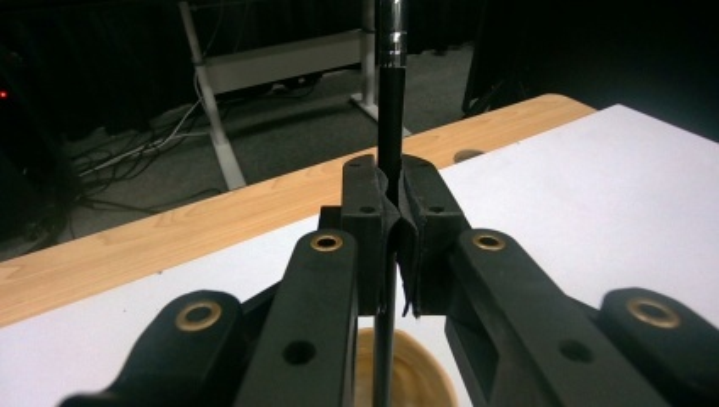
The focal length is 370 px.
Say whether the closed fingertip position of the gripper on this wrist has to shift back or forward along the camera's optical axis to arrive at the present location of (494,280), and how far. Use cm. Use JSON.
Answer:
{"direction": "back", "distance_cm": 4.6}

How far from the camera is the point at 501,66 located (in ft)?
4.398

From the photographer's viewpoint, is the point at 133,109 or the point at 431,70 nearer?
the point at 133,109

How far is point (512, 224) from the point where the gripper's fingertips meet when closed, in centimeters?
25.7

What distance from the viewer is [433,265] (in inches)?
3.32

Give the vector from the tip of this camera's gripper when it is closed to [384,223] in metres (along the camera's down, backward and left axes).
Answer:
(0.003, 0.026, 0.004)

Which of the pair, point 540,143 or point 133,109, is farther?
point 133,109

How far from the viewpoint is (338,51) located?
1677 mm

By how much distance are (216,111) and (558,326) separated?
1631mm

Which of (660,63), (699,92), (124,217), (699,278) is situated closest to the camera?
(699,278)

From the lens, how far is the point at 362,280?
0.282 ft

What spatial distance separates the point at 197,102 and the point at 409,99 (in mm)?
1089

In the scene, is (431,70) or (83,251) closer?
(83,251)

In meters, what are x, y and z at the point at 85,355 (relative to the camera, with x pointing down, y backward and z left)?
(0.100, -0.241, 0.181)

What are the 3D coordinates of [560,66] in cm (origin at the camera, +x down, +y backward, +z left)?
(-42.0, -112.1, -61.6)

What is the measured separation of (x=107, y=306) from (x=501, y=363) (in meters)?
0.300

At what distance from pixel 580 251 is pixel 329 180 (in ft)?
0.830

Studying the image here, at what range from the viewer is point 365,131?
174.6 cm

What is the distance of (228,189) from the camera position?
1.439m

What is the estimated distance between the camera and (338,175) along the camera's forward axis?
0.422 meters

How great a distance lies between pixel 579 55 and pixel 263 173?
1151mm

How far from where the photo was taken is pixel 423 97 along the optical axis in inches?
79.07

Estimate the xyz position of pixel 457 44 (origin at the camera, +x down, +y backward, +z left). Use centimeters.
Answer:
(-112.5, -259.8, -69.0)

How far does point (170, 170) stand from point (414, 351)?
162.0cm

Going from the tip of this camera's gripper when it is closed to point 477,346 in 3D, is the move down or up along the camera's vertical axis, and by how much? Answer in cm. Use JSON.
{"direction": "down", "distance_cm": 2.7}

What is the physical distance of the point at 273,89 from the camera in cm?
205.2

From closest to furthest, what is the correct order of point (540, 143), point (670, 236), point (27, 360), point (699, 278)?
point (27, 360) → point (699, 278) → point (670, 236) → point (540, 143)
